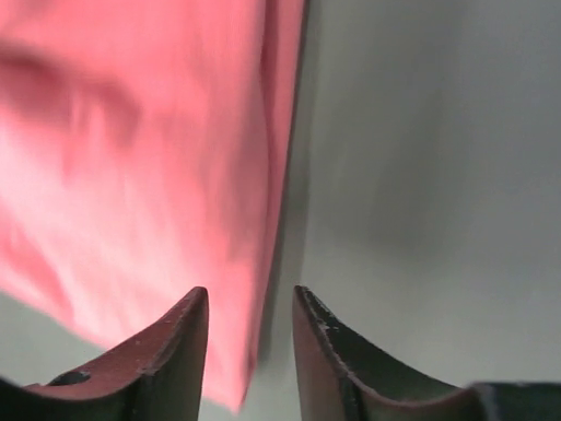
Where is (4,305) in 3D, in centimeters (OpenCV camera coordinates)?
(-19.4, 6.7, 28.7)

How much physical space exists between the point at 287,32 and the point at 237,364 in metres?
0.138

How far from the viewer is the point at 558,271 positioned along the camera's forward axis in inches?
5.52

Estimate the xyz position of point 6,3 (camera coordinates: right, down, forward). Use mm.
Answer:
(-99, -75, 153)

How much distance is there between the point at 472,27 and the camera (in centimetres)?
12.3

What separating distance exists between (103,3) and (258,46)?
0.189 ft

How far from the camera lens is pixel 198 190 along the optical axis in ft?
0.528

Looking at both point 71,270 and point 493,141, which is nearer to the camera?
point 493,141

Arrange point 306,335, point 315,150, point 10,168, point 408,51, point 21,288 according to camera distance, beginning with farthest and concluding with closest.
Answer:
point 21,288 → point 10,168 → point 315,150 → point 408,51 → point 306,335

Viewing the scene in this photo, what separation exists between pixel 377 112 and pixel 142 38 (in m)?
0.082

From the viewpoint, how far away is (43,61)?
6.36 inches

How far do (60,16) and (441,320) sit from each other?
0.178 metres

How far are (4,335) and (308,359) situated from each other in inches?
11.76

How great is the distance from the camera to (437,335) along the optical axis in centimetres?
16.6

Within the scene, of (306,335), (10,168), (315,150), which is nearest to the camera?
(306,335)

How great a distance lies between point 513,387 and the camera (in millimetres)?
34

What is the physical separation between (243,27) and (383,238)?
0.086m

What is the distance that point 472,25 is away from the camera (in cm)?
12.3

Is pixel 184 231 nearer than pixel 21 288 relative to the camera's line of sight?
Yes

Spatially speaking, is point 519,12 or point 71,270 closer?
point 519,12

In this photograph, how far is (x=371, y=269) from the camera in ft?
0.543

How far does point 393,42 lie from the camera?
0.433 ft

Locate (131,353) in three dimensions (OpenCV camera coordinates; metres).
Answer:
(-0.030, 0.029, 0.083)
